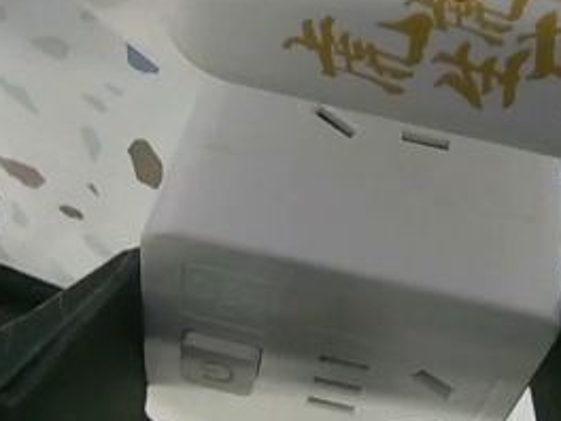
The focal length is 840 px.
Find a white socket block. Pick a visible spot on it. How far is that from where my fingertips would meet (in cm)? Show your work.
Where the fingertips would meet: at (340, 269), depth ≈ 14.9 cm
White socket block: at (353, 273), depth ≈ 11.5 cm
Forward = object depth − fingertip depth = 11.5 − 14.9 = -3.4 cm
Right of the fingertips ≈ 0.2 cm
Down from the fingertips ≈ -0.3 cm
Straight-line distance = √(forward² + right² + down²) = √((-3.4)² + 0.2² + (-0.3)²) = 3.4 cm
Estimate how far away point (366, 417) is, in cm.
13.2
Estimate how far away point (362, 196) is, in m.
0.122
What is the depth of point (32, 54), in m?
0.252
